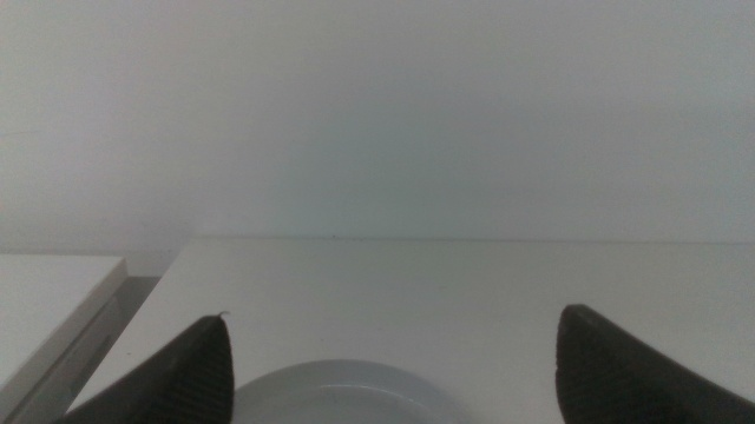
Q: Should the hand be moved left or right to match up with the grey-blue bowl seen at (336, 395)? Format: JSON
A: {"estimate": "left"}
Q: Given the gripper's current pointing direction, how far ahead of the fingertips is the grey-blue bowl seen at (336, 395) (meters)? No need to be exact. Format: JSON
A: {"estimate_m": 0.22}
